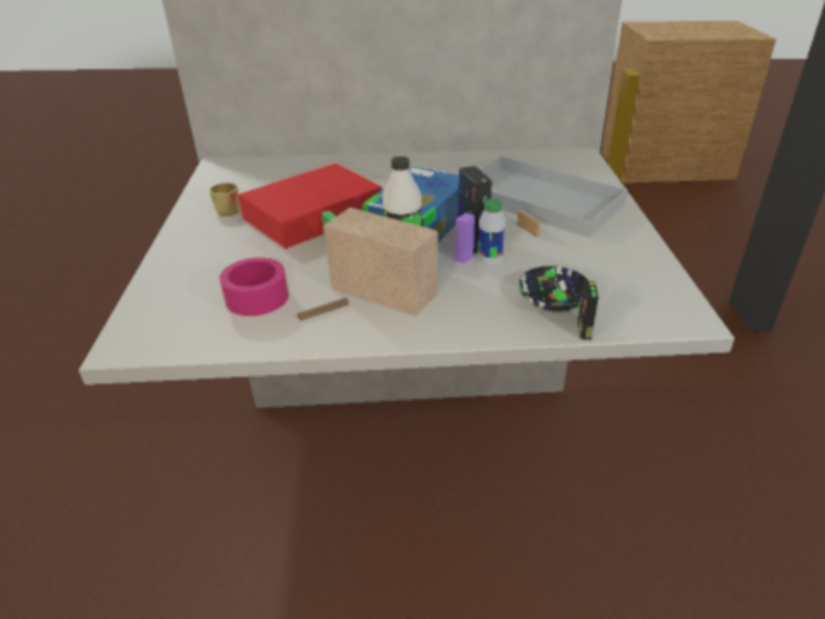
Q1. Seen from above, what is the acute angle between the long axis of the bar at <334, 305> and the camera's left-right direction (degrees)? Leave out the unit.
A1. 30

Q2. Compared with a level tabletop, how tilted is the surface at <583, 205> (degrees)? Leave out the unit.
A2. 0

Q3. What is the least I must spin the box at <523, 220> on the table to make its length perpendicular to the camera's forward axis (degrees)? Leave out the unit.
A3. 60

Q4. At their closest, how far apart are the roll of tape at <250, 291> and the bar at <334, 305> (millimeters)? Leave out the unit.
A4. 42

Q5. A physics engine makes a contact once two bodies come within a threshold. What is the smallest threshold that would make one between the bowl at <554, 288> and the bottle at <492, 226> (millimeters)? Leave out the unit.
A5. 80

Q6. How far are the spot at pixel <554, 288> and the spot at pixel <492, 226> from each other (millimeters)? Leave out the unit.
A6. 149

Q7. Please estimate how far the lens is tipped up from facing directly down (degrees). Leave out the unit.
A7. 54

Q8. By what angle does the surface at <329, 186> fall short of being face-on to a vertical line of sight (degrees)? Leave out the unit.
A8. 0

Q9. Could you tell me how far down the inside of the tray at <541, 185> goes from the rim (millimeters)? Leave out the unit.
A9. 31

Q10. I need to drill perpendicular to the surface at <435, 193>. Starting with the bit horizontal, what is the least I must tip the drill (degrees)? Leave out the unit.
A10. 89

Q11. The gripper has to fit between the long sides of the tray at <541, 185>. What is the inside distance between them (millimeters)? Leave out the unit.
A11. 170

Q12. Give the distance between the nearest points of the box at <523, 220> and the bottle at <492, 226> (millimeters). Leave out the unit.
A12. 99

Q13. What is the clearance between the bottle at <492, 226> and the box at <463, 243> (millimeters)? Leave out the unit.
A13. 10

